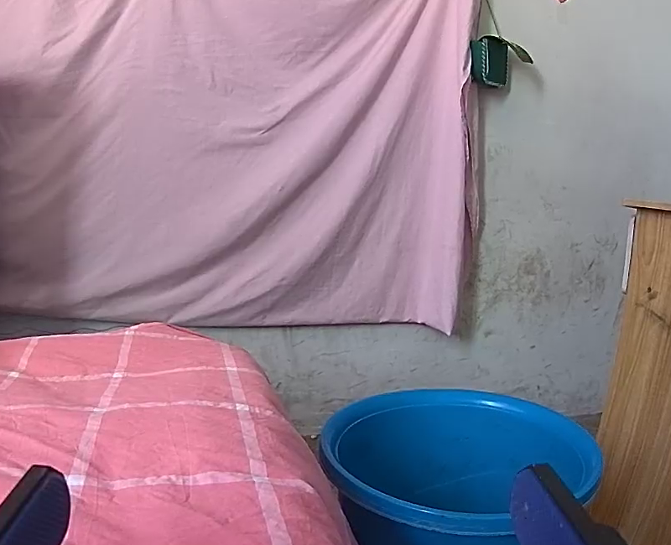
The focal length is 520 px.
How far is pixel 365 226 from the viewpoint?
50.96 inches

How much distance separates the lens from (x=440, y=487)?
21.72 inches

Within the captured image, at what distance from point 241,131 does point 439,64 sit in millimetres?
538

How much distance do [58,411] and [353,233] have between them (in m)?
1.017

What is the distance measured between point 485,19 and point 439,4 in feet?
0.550

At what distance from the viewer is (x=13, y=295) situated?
110.5cm

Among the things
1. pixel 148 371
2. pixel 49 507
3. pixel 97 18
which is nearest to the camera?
pixel 49 507

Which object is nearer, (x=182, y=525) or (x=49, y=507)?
(x=49, y=507)

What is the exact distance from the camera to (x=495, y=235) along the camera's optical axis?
1417mm

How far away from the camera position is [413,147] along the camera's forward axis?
128.7 centimetres

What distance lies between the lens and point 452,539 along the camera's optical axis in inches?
12.62

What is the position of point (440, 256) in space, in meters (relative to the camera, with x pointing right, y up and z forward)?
(0.270, 0.045, 1.306)

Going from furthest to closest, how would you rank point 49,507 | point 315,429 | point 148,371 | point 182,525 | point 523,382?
point 523,382, point 315,429, point 148,371, point 182,525, point 49,507

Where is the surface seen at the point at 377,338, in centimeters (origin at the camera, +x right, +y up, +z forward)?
(11.3, -17.6, 138.1)

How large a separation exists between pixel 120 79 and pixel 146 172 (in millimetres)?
247

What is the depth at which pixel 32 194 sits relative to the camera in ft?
3.570

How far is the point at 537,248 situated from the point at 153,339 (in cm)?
124.1

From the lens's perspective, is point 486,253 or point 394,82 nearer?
point 394,82

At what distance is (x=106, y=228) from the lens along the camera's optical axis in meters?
1.147

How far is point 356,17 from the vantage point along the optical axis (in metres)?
1.211

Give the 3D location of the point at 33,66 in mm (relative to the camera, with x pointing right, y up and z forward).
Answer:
(-722, 532, 1042)

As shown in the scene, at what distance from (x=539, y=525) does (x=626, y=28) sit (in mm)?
1895
